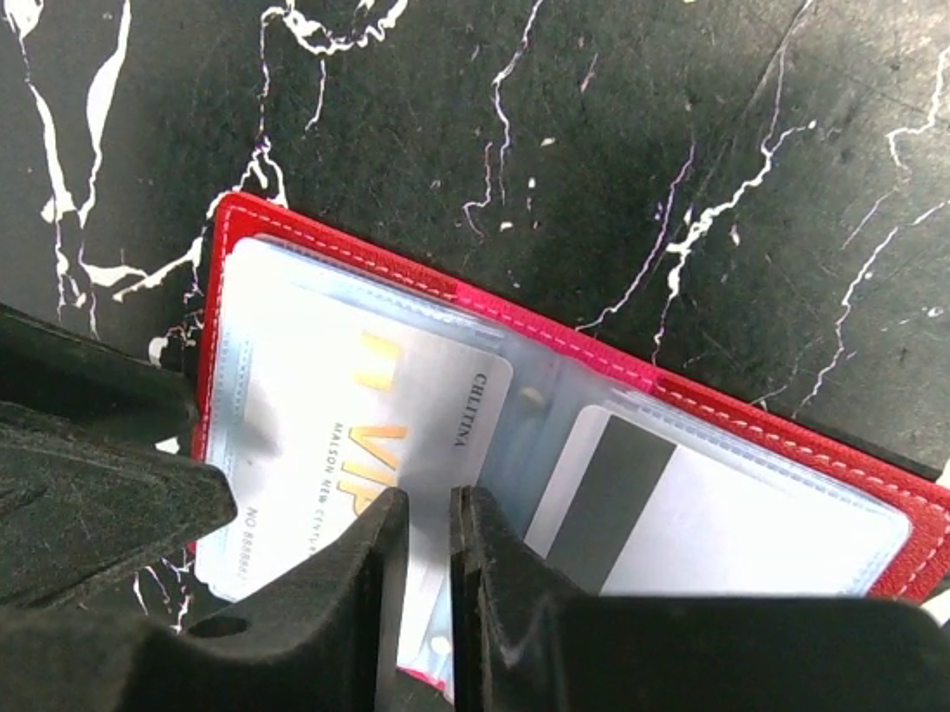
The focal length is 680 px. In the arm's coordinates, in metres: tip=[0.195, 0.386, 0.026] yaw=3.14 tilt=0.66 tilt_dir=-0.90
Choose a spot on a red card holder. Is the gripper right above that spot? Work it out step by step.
Red card holder: pixel (943, 520)
Where the gripper would land: (431, 496)
Gap right in the image: about 0.096 m
Gap up in the image: about 0.012 m, after correcting for the viewing angle (in raw pixels, the point is below the landing spot)
Image right, in the arm's axes = (cos(yaw), sin(yaw)) = (cos(3.14), sin(3.14)) = (-1.000, 0.002)
Image up, in the arm's axes = (-sin(yaw), cos(yaw)) = (-0.002, -1.000)
Move = gap right * image right + gap up * image up = 0.096 * (-1.000, 0.002) + 0.012 * (-0.002, -1.000) = (-0.096, -0.012) m
Target = tip + move = (0.195, 0.386) + (-0.096, -0.012) = (0.099, 0.374) m
Length of the move = sqrt((-0.096)^2 + (-0.012)^2) = 0.097 m
Lined up (within 0.02 m)? 0.097 >= 0.02, so no
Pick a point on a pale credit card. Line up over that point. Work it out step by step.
Pale credit card: pixel (344, 402)
Where the gripper would land: (431, 496)
Gap right in the image: about -0.021 m
Gap up in the image: about 0.019 m
Image right, in the arm's axes = (cos(yaw), sin(yaw)) = (cos(3.14), sin(3.14)) = (-1.000, 0.002)
Image up, in the arm's axes = (-sin(yaw), cos(yaw)) = (-0.002, -1.000)
Move = gap right * image right + gap up * image up = -0.021 * (-1.000, 0.002) + 0.019 * (-0.002, -1.000) = (0.021, -0.019) m
Target = tip + move = (0.195, 0.386) + (0.021, -0.019) = (0.216, 0.367) m
Length of the move = sqrt(0.021^2 + (-0.019)^2) = 0.028 m
Lined up to begin with (within 0.02 m)? 0.028 >= 0.02, so no
